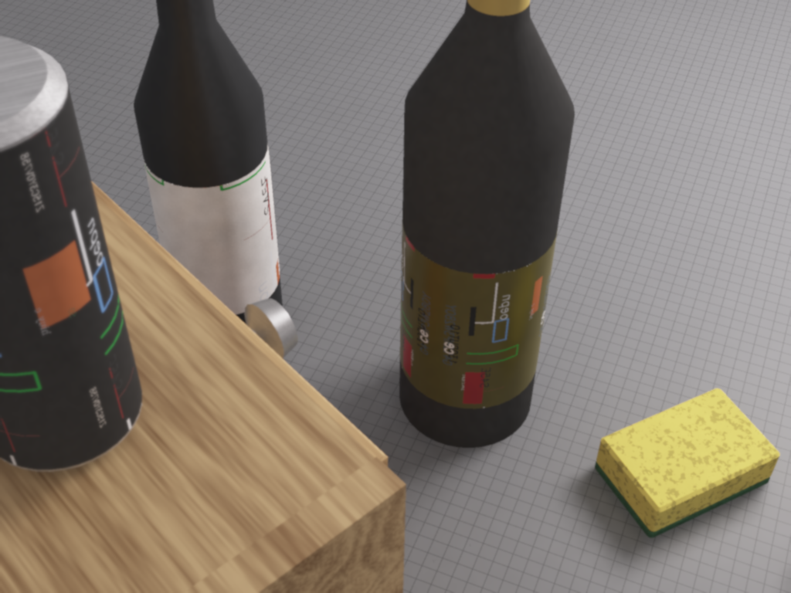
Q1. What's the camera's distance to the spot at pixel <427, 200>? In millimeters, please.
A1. 573 millimetres

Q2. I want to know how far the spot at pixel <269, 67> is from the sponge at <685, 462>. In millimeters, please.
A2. 544 millimetres

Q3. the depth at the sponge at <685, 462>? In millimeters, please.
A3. 660 millimetres

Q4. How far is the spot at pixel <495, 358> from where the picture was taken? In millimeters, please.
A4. 644 millimetres

